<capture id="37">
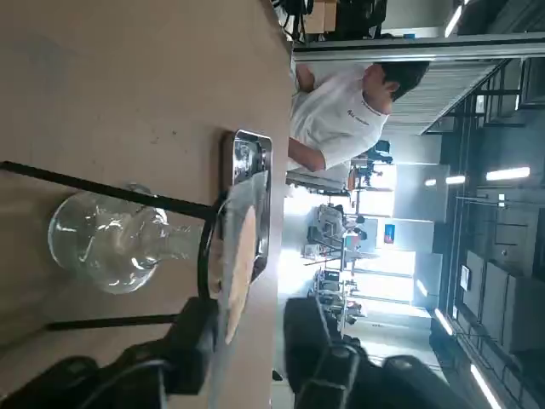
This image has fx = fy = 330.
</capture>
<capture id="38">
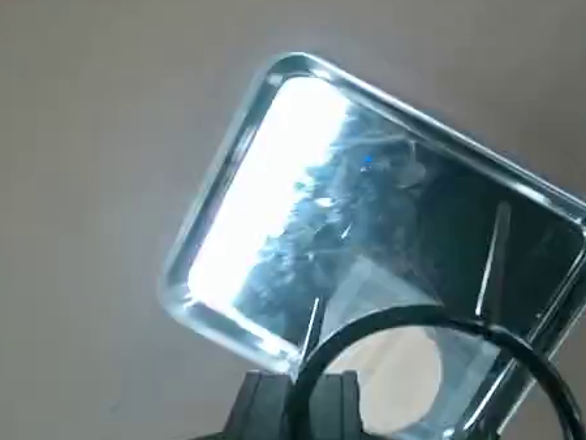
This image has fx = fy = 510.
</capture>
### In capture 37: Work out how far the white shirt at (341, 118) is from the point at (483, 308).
Around 5.066 m

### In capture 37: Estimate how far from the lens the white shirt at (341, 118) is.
Around 1.445 m

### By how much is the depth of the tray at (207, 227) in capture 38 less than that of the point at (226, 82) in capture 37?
0.103 m

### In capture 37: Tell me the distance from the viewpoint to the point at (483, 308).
Around 5.072 m

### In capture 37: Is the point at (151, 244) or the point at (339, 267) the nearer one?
The point at (151, 244)

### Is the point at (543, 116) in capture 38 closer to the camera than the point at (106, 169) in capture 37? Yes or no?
No

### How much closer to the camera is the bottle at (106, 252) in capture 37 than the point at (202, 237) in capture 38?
0.164 m

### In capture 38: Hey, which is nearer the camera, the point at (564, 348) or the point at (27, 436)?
The point at (564, 348)

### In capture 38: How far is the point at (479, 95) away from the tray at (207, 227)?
Around 0.212 m

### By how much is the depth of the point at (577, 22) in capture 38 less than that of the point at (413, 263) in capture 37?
5.450 m

